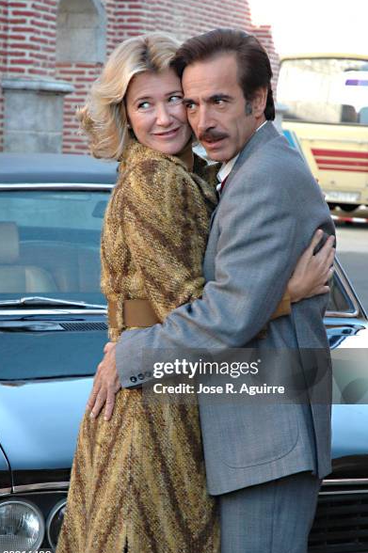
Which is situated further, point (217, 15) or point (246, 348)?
point (217, 15)

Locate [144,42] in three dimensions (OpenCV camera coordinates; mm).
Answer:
(-84, -494, 3275)

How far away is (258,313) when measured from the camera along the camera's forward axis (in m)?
2.91

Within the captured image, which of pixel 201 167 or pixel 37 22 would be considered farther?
pixel 37 22

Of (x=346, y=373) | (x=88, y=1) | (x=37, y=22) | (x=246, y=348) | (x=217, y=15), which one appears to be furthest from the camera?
(x=217, y=15)

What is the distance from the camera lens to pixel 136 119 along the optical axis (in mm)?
3301

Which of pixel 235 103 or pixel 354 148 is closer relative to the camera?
pixel 235 103

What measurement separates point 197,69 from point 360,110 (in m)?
21.8

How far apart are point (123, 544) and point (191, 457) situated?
21cm

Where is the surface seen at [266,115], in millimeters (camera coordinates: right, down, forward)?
(170, -331, 3173)

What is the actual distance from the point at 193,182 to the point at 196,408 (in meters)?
0.45

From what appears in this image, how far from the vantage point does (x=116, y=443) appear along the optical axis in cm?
306

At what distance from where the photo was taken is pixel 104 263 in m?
3.13

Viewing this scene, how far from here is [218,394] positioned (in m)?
3.02

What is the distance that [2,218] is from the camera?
5549mm

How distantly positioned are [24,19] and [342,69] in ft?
24.2

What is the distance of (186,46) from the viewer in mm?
3104

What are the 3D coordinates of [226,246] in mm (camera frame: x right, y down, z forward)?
(80, -56, 2929)

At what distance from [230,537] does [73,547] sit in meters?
0.43

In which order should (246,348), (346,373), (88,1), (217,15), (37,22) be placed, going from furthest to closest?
(217,15), (88,1), (37,22), (346,373), (246,348)

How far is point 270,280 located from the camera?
9.57 ft

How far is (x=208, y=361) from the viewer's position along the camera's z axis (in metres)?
3.01

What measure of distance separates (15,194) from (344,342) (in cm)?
133
